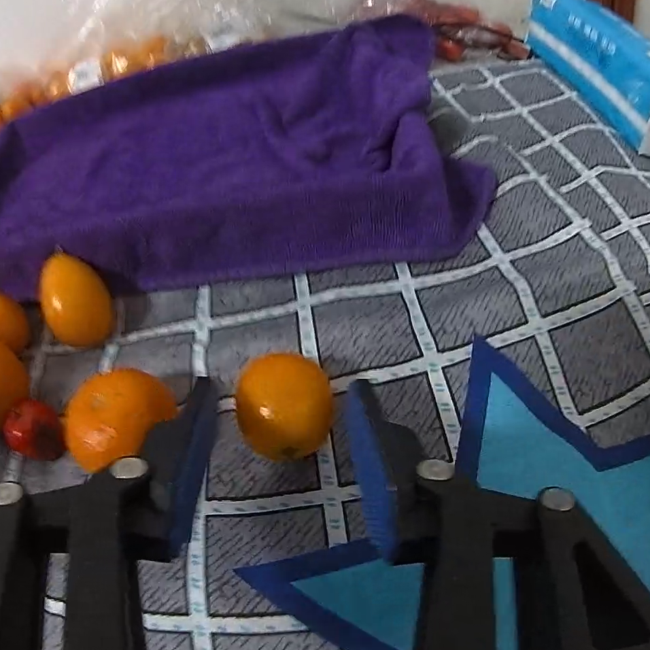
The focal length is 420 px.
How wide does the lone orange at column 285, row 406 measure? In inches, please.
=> 1.1 in
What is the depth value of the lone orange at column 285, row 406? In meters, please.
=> 0.112 m
